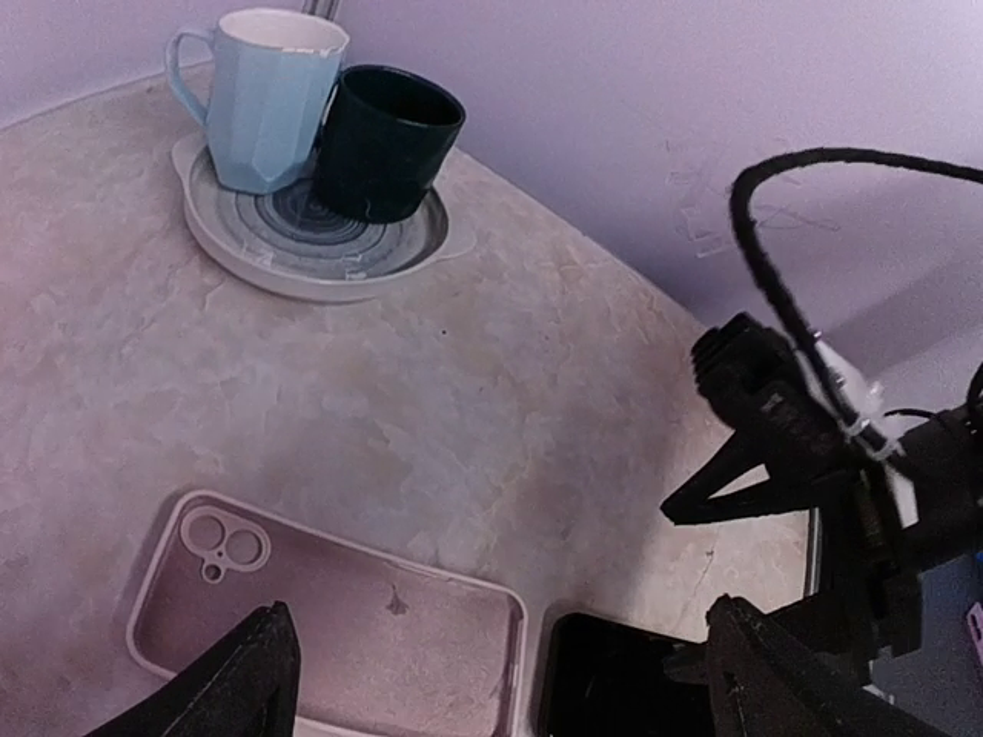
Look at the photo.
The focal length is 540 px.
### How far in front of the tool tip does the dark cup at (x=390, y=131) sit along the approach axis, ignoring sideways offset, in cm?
It's 26.9 centimeters.

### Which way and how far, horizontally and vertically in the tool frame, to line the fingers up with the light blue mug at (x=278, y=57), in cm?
In the gripper's frame, pointing the fingers straight at the light blue mug at (x=278, y=57) calls for a shift of 11.6 centimeters to the left and 13.2 centimeters up.

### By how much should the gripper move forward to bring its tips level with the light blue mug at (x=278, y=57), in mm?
233 millimeters or so.

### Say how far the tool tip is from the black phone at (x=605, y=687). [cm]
It's 18.2 centimeters.

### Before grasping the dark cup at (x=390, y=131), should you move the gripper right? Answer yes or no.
no

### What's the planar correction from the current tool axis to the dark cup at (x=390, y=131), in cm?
In the tool frame, pointing the fingers straight at the dark cup at (x=390, y=131) calls for a shift of 6.1 centimeters to the left and 8.3 centimeters up.

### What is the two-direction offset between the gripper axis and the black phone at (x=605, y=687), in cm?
The sideways and vertical offset from the gripper's axis to the black phone at (x=605, y=687) is 5.5 centimeters to the right and 15.5 centimeters down.

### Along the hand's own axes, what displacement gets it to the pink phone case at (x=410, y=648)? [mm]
It's 36 millimeters to the left, 115 millimeters down and 76 millimeters forward in the gripper's frame.

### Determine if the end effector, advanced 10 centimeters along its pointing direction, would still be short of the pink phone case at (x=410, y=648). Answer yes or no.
no

